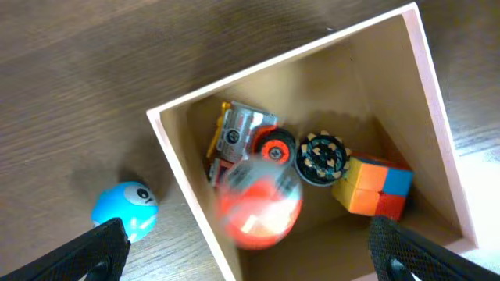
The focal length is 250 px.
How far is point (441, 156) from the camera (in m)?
0.185
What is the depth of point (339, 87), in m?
0.267
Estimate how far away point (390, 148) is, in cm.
25.9
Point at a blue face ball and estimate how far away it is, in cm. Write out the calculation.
Position in the image: (127, 202)
Endpoints: (100, 197), (156, 222)
Apparent size = sqrt((156 - 100)^2 + (222 - 197)^2) = 61 px
Real size ≈ 5.6 cm
Distance from the camera = focal length * real size / apparent size = 250 * 5.6 / 61 = 23.0 cm
